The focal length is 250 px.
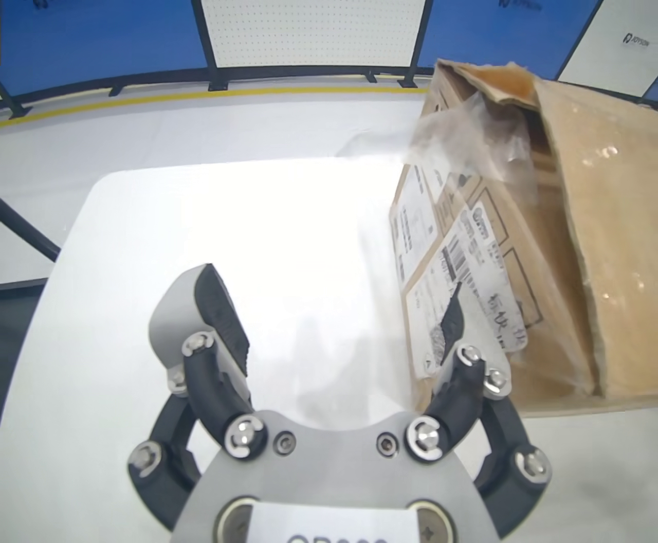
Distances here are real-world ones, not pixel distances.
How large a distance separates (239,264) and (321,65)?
7.072ft

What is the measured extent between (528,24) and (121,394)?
3.01 m

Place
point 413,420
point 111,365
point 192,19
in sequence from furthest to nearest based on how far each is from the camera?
point 192,19, point 111,365, point 413,420

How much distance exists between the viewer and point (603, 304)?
7.7 cm

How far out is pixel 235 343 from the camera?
102 mm

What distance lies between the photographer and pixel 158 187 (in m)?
0.32

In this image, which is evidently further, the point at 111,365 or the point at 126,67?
the point at 126,67

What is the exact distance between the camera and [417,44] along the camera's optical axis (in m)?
1.76

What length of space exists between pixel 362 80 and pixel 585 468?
2.47 metres

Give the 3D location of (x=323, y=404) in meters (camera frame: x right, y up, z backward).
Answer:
(-0.011, -0.111, -0.202)

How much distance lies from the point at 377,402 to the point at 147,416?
0.19m

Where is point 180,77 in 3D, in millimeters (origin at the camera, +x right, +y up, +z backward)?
(-1118, 1383, -1660)

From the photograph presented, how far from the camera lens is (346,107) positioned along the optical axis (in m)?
1.72

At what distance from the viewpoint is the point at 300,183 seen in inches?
13.40

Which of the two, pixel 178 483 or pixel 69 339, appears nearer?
pixel 178 483

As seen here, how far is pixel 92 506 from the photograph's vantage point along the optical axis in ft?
0.51

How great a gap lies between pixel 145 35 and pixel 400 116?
5.676 feet

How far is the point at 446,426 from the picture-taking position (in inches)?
2.52

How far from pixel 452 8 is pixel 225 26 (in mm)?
1554

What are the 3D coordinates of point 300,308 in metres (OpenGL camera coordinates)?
(-0.035, -0.037, -0.245)

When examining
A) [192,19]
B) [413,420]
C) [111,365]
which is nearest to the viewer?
[413,420]

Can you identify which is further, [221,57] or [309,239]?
[221,57]

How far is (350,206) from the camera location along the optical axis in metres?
0.32
